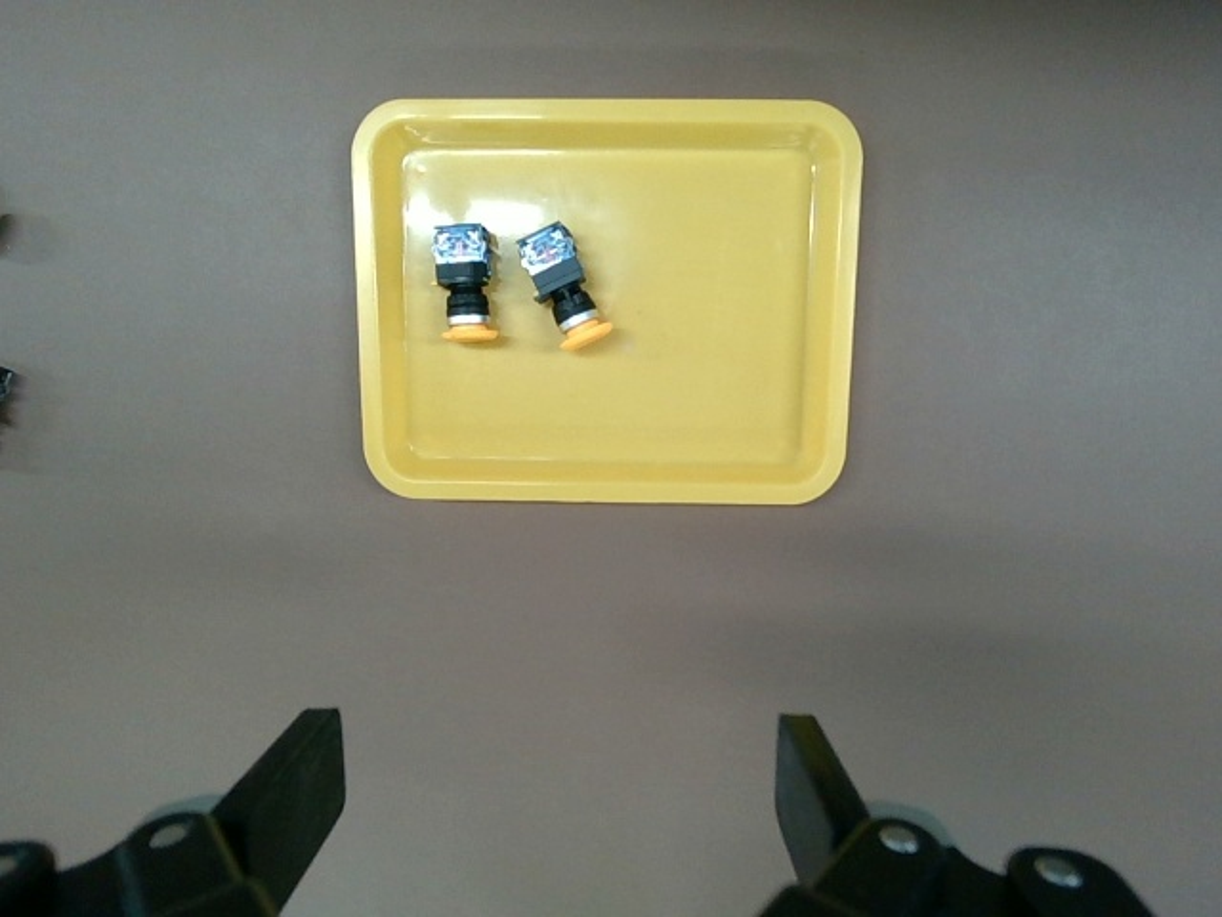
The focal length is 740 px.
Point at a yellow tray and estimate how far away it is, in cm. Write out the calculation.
Position in the image: (711, 211)
Endpoints: (358, 298), (852, 303)
Apparent size = √((852 - 358)² + (303 - 298)²) = 494 px
Real size ≈ 33.4 cm
Distance = focal length × real size / apparent size = 740 × 33.4 / 494 = 50.0 cm
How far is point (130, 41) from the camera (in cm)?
50.2
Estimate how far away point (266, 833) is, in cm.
11.7
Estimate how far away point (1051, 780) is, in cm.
56.8
